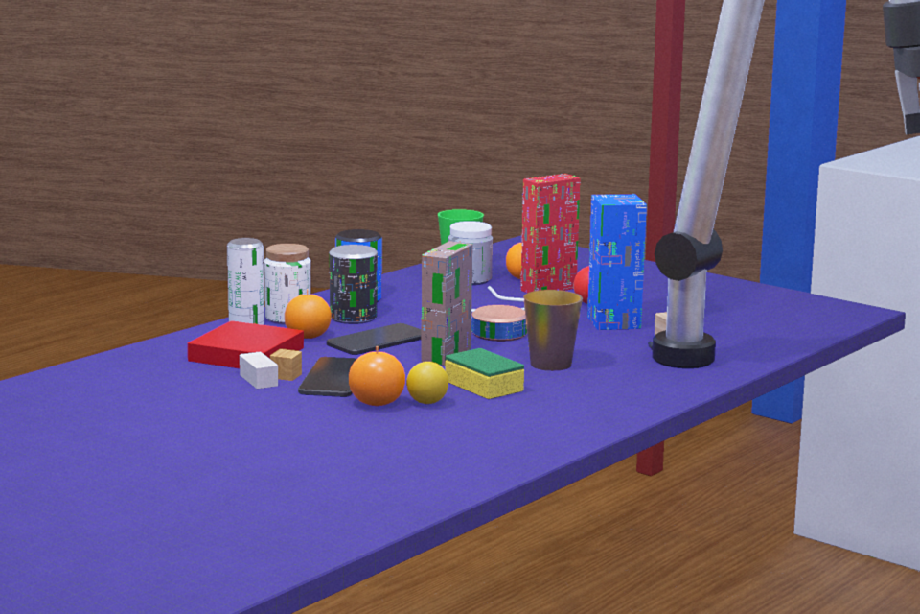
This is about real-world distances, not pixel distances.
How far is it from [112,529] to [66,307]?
411.3 cm

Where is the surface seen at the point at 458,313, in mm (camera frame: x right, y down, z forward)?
(-2, 9, 2576)

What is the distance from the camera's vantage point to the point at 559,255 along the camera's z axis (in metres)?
2.936

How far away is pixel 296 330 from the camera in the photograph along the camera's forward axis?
2.616 meters

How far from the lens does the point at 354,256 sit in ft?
8.928

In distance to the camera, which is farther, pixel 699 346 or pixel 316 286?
pixel 316 286

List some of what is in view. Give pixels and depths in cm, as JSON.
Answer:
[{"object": "box", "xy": [241, 342], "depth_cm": 255.2}, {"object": "ball", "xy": [427, 383], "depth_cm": 235.8}]

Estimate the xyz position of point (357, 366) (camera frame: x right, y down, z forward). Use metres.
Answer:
(-0.135, 0.079, 2.356)

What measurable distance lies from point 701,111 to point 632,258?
321 mm

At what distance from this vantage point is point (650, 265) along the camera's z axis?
3134mm

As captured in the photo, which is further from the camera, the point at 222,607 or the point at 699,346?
the point at 699,346

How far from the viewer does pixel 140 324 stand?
5.779 meters

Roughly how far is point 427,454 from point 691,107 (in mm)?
3768

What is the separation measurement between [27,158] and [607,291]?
4.088 metres

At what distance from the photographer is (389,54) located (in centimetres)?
597.4

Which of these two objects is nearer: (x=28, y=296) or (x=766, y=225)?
(x=766, y=225)

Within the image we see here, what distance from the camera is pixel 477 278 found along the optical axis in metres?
2.978

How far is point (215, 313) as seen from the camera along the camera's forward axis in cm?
592.2
